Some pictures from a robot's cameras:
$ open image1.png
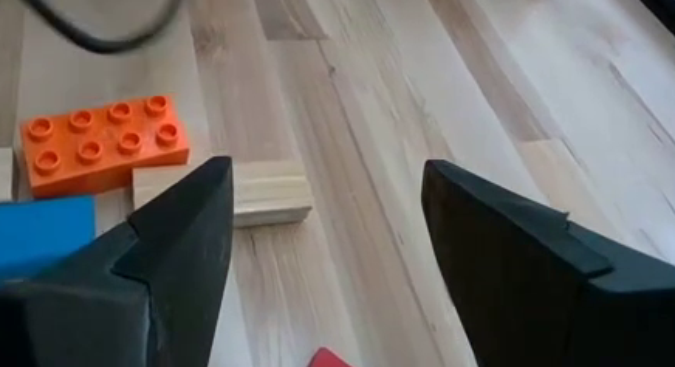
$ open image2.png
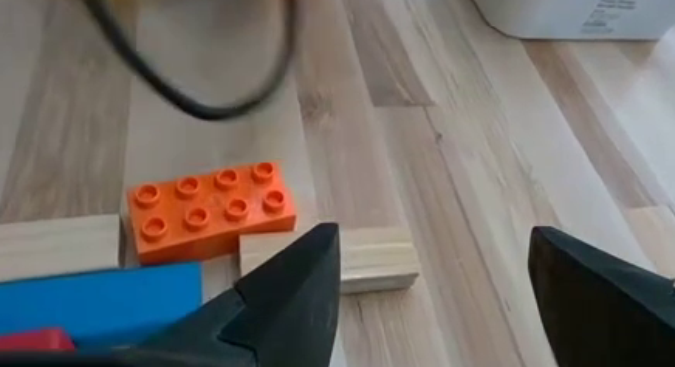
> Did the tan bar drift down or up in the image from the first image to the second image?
Down
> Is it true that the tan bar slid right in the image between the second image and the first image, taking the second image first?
No
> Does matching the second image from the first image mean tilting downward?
No
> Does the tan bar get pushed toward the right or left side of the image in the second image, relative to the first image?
Right
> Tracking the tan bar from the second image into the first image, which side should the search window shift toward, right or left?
Left
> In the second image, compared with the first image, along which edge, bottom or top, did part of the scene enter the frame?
Top
